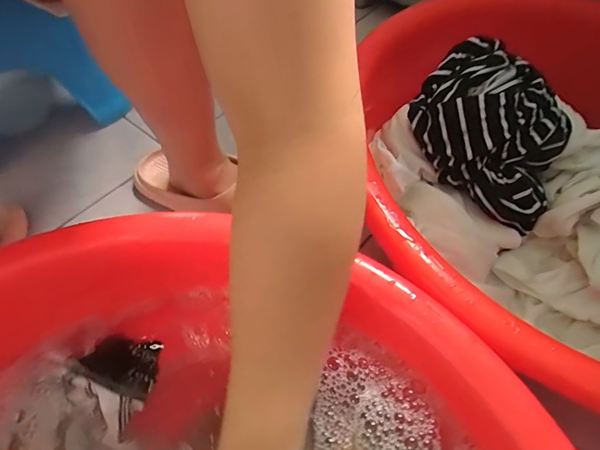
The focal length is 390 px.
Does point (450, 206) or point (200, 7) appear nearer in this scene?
point (200, 7)

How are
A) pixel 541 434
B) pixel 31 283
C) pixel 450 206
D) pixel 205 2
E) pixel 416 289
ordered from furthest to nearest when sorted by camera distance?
pixel 450 206, pixel 31 283, pixel 416 289, pixel 541 434, pixel 205 2

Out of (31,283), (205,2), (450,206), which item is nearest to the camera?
(205,2)

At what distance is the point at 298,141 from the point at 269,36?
0.046 metres

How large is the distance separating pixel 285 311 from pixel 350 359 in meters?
0.086

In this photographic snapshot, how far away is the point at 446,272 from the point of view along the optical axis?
28.3 cm

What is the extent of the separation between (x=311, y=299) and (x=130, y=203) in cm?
38.3

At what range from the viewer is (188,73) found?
0.985ft

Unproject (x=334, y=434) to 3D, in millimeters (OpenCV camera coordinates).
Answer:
(22, 137, 258)

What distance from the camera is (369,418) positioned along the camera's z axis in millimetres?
261

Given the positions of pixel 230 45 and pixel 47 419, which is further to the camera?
pixel 47 419

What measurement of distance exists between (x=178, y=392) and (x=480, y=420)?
22.5cm

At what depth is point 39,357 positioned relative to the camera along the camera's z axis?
0.307 m

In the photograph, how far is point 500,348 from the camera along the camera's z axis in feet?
0.831

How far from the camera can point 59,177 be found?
0.542 metres

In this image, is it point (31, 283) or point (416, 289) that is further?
point (31, 283)

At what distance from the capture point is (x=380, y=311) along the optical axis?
279 mm

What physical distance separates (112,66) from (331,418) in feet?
1.000

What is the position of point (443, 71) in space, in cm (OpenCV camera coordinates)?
(15.5, -16.5, 42.4)

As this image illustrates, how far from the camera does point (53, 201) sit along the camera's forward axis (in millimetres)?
512

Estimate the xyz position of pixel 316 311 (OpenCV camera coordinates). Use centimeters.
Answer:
(1.0, 5.0, 22.8)

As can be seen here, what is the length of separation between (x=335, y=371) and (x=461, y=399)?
84 mm

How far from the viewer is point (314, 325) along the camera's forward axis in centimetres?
23.1
